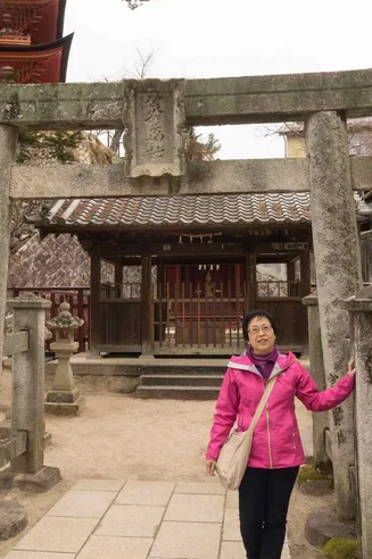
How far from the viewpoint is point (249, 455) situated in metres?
3.89

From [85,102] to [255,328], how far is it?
2709 mm

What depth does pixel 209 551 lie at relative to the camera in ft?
15.9

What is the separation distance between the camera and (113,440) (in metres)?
9.09

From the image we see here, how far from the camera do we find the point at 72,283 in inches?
1046

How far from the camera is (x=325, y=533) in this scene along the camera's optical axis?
5035 mm

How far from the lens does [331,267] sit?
526cm

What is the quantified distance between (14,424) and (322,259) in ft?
11.2

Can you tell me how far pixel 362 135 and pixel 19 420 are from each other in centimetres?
3044

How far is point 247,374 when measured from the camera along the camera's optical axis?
13.1 feet

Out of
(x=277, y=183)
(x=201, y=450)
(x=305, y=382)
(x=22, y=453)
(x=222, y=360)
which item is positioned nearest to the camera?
(x=305, y=382)

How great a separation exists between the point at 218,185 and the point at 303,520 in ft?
9.94

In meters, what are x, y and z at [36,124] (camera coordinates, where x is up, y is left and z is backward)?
(1.39, 1.33, -5.53)

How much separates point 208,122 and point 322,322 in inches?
79.6

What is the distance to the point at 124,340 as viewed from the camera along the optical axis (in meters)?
14.2

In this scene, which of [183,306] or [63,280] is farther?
[63,280]

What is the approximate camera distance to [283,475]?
393 cm

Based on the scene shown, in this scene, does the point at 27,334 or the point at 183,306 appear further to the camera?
the point at 183,306

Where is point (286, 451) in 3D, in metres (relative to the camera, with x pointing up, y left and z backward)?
(-1.01, -0.59, -3.89)

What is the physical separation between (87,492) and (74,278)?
20.7m

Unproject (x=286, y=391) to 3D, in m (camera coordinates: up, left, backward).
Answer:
(-0.67, -0.60, -3.95)

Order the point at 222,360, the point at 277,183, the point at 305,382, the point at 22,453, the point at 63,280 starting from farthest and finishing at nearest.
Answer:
the point at 63,280, the point at 222,360, the point at 22,453, the point at 277,183, the point at 305,382

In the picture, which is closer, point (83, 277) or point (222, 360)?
point (222, 360)
